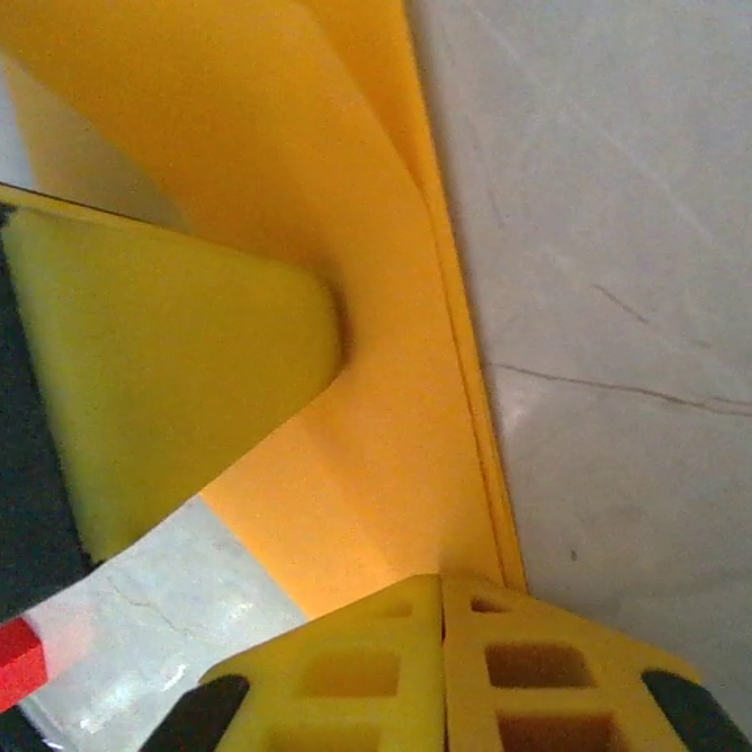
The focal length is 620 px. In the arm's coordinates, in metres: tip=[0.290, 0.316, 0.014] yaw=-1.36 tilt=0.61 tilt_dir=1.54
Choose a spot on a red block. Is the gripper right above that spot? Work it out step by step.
Red block: at (0, 665)
Going straight down, the gripper lands at: (451, 604)
Gap right in the picture ~ -0.213 m
Gap up in the picture ~ -0.120 m
Picture right, in the arm's axes = (cos(yaw), sin(yaw)) = (cos(-1.36), sin(-1.36)) = (0.209, -0.978)
Picture up, in the arm's axes = (-sin(yaw), cos(yaw)) = (0.978, 0.209)
Move = gap right * picture right + gap up * picture up = -0.213 * (0.209, -0.978) + (-0.120) * (0.978, 0.209) = (-0.162, 0.183) m
Target = tip + move = (0.290, 0.316) + (-0.162, 0.183) = (0.128, 0.499) m
Distance to move = sqrt((-0.162)**2 + 0.183**2) = 0.244 m
Lined up (within 0.02 m)? 0.244 >= 0.02, so no
